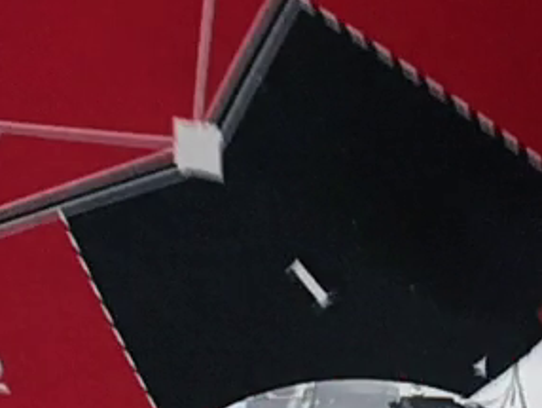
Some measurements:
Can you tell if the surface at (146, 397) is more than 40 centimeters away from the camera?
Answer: no
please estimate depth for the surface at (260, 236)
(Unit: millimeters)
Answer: 166 millimeters
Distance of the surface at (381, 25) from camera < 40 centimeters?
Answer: yes
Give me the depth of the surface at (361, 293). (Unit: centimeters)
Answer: 16.6 centimeters
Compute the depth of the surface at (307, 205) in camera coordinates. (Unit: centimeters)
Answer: 16.2 centimeters
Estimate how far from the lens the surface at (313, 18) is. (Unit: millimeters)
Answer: 151 millimeters
